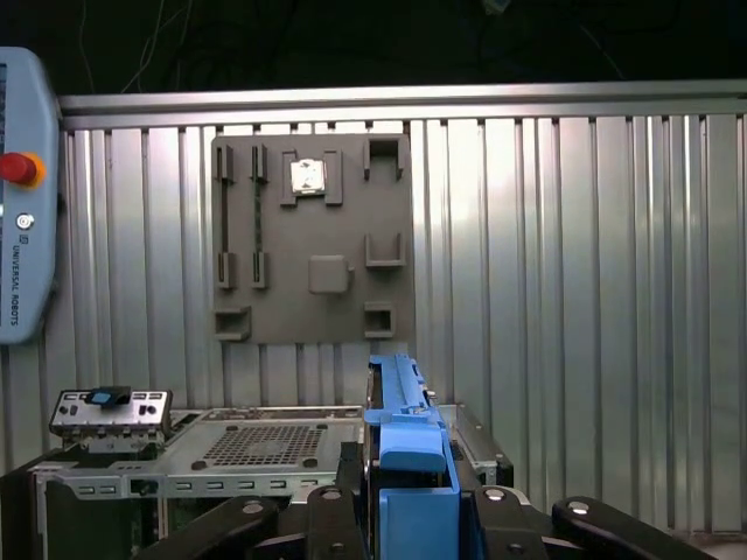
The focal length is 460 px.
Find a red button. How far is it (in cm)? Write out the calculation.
Position in the image: (18, 168)
Edge pixels: (18, 153), (18, 183)
Size in pixels = 183 - 153 = 30 px
Actual size ~ 2.9 cm
Depth = focal length * actual size / size in pixels = 460 * 2.9 / 30 = 44.5 cm
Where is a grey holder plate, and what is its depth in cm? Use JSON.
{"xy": [311, 239], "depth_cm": 48.3}
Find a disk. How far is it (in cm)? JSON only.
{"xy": [404, 426], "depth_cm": 13.4}
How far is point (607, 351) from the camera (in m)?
0.496
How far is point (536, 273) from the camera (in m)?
0.494
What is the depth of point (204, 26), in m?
1.305
